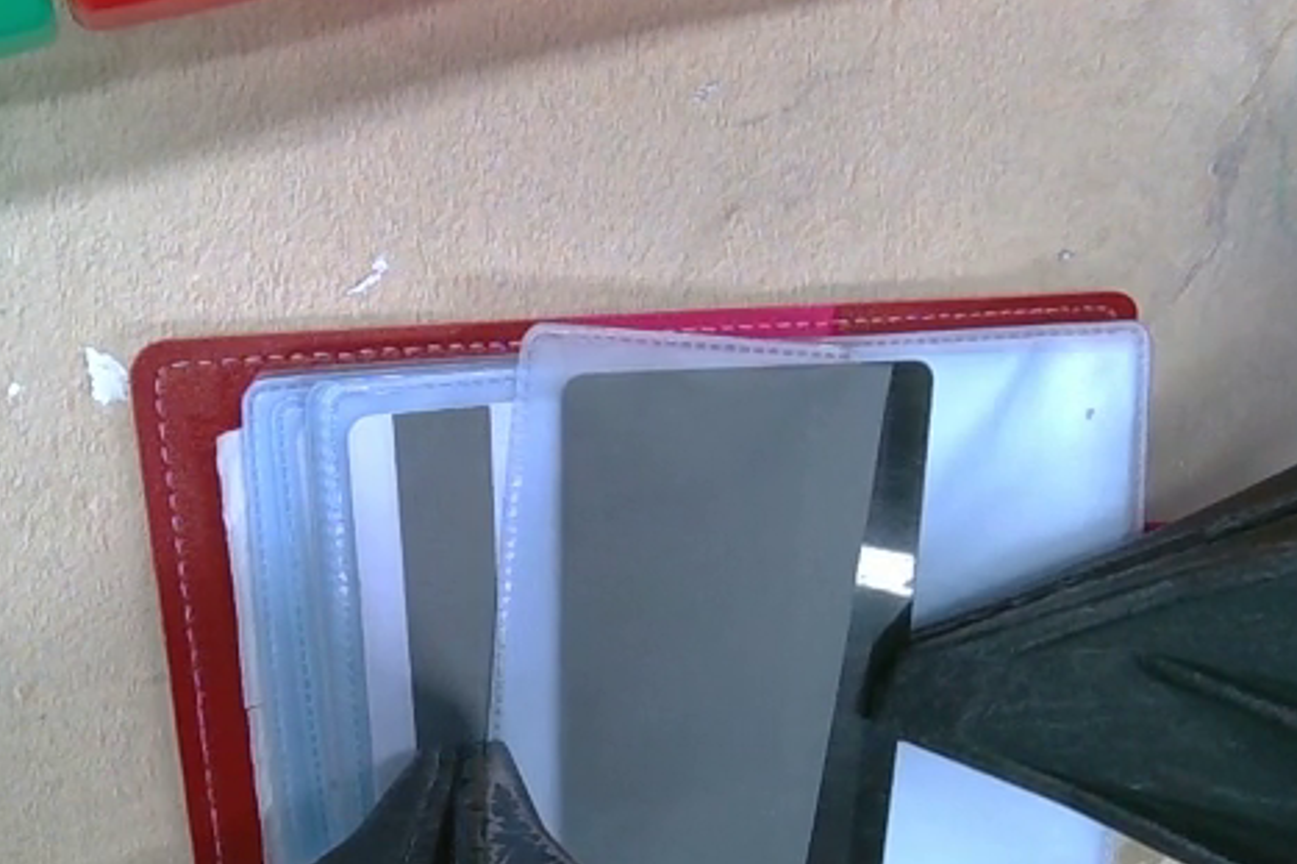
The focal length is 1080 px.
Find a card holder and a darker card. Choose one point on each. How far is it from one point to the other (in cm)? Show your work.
Card holder: pixel (187, 632), depth: about 14.6 cm
Darker card: pixel (442, 548), depth: about 14.3 cm
Difference in the image plane: about 3.6 cm
Depth difference = 14.6 - 14.3 = 0.3 cm
Distance = sqrt(difference in the image plane^2 + depth difference^2) = sqrt(3.6^2 + 0.3^2) = 3.6 cm
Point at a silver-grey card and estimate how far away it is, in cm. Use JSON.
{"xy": [701, 632], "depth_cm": 15.8}
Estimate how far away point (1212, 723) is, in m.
0.146
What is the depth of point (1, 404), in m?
0.134
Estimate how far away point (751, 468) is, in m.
0.154
